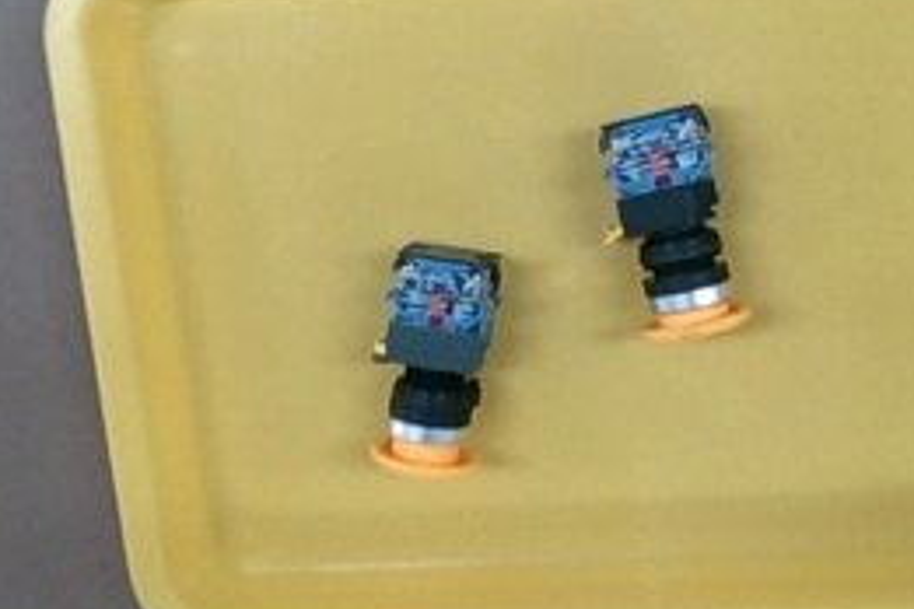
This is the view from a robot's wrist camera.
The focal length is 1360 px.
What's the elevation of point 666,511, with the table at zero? 0.000 meters
